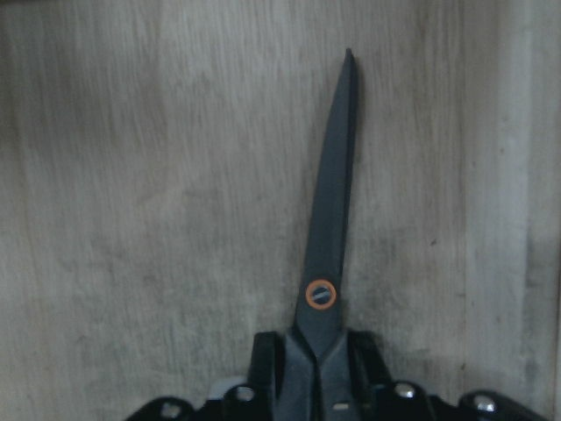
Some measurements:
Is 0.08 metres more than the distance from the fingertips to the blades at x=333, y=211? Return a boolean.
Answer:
True
